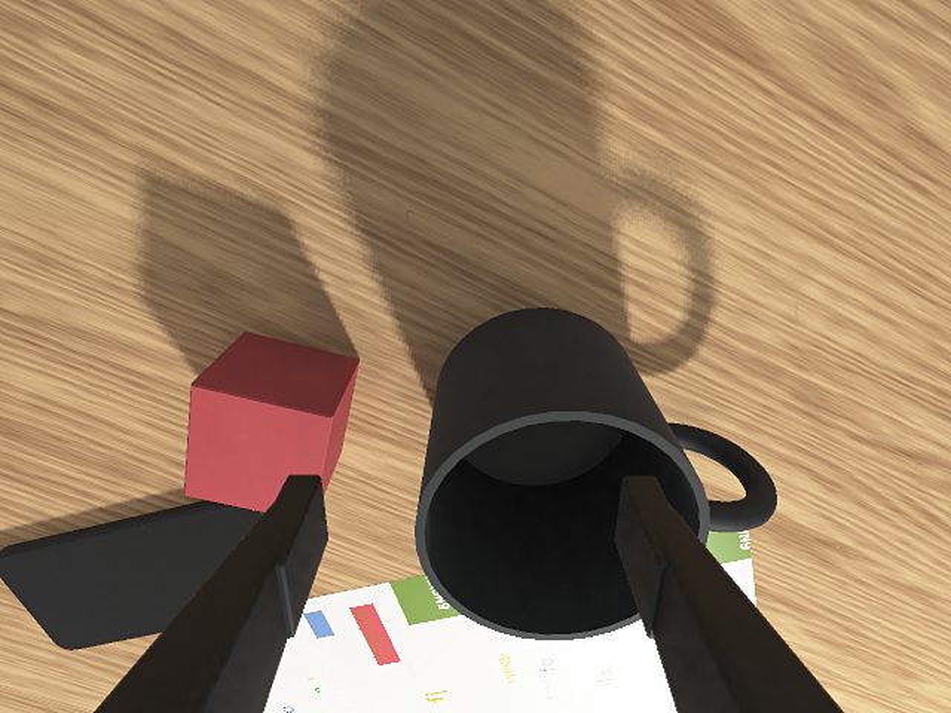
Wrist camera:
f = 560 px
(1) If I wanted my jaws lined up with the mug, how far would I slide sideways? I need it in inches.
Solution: right by 1.5 inches
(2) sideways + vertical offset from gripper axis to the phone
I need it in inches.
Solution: left by 6.9 inches, down by 5.0 inches
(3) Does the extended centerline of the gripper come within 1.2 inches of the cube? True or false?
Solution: false
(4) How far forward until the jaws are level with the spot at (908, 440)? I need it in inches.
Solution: 4.5 inches
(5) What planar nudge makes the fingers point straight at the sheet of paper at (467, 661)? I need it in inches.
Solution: left by 0.1 inches, down by 7.9 inches
